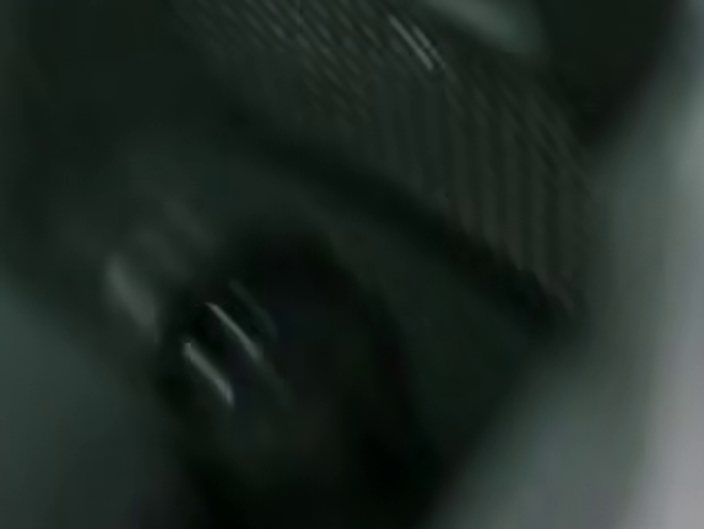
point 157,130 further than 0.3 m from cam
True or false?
true
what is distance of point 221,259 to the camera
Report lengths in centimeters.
41.9 cm
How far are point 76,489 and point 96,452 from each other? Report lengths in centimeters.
1.4 cm
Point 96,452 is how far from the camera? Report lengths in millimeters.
481 mm
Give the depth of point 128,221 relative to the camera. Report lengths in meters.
0.529 m
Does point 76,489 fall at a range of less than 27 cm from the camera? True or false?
false
